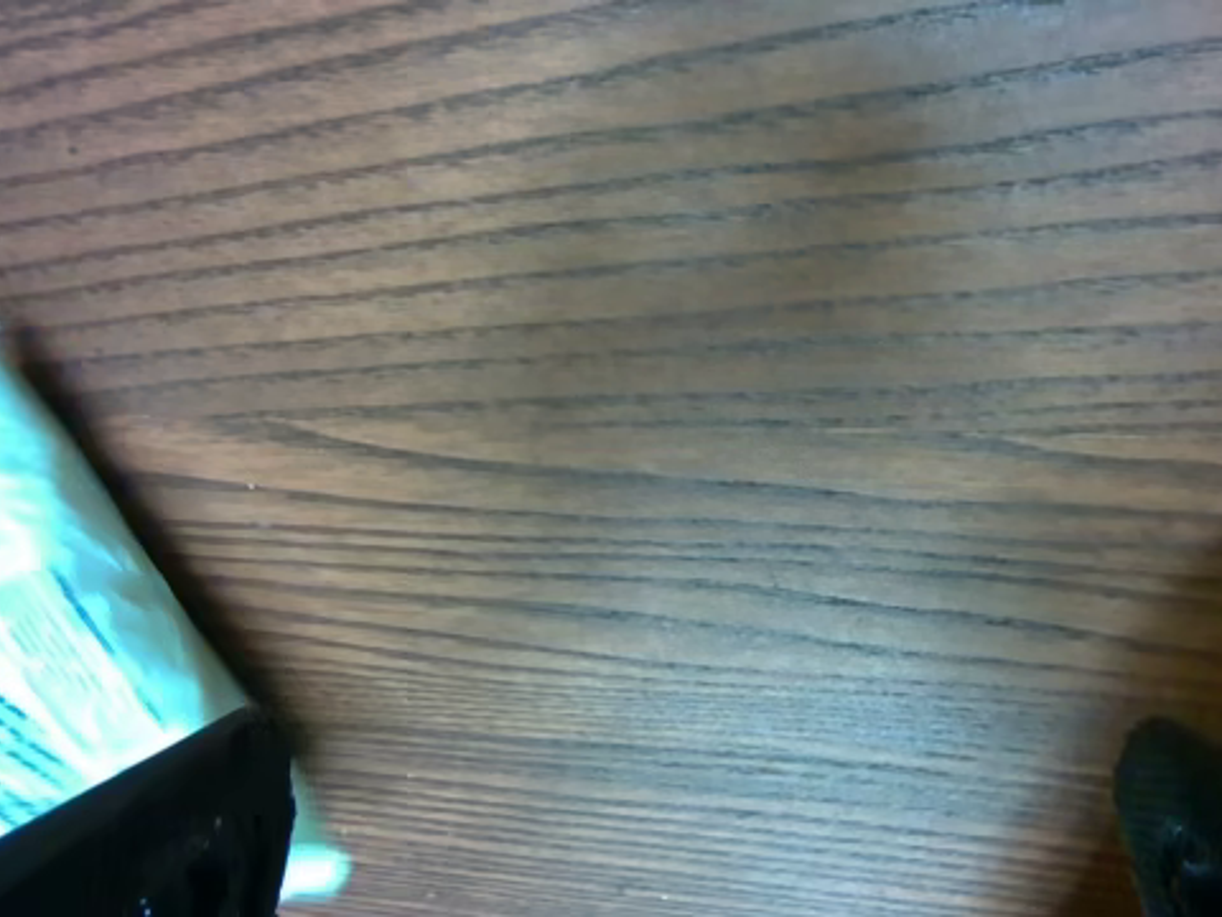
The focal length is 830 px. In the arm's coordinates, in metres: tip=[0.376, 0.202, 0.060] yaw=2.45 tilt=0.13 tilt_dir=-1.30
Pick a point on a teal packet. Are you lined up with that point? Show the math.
Teal packet: pixel (75, 676)
Spot straight below the gripper: (763, 517)
Gap right in the picture ≈ -0.137 m
Gap up in the picture ≈ -0.034 m
Picture right, in the arm's axes = (cos(yaw), sin(yaw)) = (cos(2.45), sin(2.45)) = (-0.770, 0.638)
Picture up, in the arm's axes = (-sin(yaw), cos(yaw)) = (-0.638, -0.770)
Move = gap right × picture right + gap up × picture up = -0.137 × (-0.770, 0.638) + (-0.034) × (-0.638, -0.770) = (0.127, -0.061) m
New position = tip + move = (0.376, 0.202) + (0.127, -0.061) = (0.503, 0.141) m
Length of the move = √(0.127² + (-0.061)²) = 0.141 m
Lined up (within 0.02 m)? 0.141 ≥ 0.02, so no
